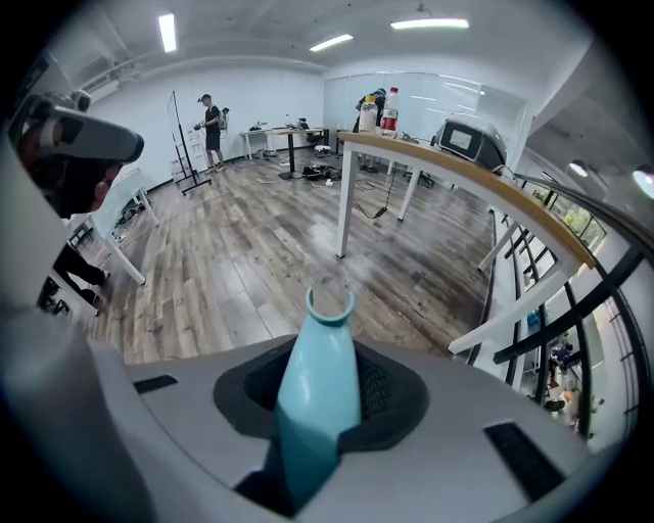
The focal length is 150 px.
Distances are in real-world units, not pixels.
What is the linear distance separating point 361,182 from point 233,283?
2315 mm

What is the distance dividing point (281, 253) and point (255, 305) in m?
0.437

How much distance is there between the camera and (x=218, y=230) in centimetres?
132.4

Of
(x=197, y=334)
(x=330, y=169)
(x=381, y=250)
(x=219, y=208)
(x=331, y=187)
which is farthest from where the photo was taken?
(x=330, y=169)

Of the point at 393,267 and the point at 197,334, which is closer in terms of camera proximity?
the point at 197,334

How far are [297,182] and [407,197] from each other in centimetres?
159.9

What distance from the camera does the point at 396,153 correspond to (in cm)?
45.7

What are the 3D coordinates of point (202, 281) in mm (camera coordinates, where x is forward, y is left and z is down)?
(913, 864, 149)

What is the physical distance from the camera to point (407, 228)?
4.703ft

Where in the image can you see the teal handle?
(319, 379)

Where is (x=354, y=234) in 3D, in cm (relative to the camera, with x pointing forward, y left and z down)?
(131.9, -24.4, -22.5)

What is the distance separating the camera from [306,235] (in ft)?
4.211

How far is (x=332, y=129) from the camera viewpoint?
3.499m

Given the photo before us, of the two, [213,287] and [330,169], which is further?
[330,169]

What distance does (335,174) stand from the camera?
230.9 centimetres

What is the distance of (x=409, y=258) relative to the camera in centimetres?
113.5

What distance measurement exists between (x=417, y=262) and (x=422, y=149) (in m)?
0.922

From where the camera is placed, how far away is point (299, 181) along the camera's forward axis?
2235 millimetres
